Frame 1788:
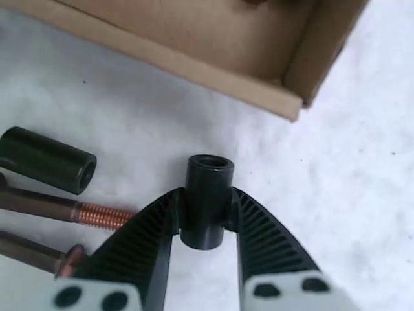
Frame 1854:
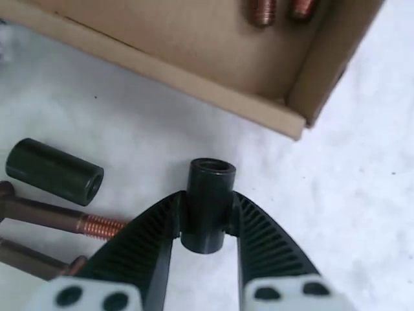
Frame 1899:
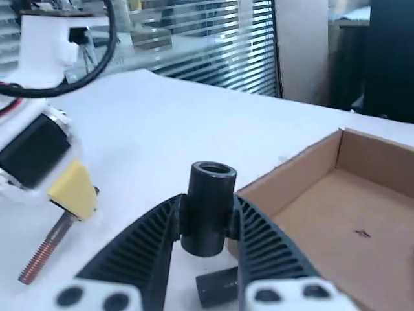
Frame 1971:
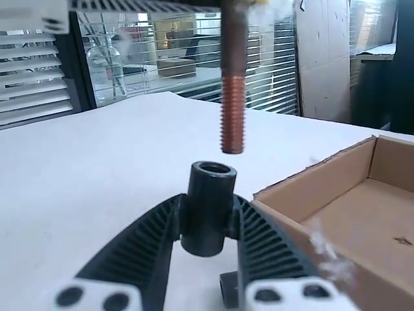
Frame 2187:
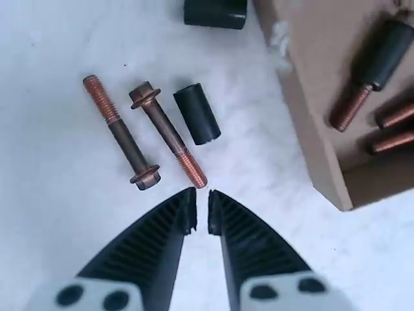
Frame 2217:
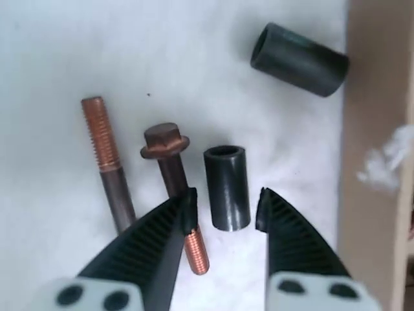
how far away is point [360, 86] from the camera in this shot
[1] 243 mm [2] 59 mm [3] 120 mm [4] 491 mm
3

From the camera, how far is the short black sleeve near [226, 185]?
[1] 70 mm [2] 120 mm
2

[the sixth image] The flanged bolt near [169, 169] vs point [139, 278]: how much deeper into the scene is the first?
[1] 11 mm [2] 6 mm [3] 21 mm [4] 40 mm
4

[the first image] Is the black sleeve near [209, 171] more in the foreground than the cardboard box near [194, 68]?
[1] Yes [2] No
2

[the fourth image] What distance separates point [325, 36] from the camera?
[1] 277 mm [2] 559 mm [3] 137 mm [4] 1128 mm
4

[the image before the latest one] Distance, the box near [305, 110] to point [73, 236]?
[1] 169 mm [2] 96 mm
1

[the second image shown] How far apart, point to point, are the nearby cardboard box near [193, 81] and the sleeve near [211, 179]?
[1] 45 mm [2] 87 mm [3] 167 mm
1

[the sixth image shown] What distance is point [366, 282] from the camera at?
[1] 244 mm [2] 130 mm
2

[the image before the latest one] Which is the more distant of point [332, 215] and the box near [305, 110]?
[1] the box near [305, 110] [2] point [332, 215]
2

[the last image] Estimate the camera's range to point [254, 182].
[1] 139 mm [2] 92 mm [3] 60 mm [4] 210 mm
1

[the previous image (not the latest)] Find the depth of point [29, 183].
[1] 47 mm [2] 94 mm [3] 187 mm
3

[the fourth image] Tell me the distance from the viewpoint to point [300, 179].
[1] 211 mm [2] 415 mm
1

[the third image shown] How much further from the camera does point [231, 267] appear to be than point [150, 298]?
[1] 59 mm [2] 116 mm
2

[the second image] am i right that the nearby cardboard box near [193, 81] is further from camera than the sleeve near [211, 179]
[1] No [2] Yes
1

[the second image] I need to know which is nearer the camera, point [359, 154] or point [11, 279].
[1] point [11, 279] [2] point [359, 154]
2

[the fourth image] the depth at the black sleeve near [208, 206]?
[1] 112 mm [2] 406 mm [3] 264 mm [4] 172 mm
1

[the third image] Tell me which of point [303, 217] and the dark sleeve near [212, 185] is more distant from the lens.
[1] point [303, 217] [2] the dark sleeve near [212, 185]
1

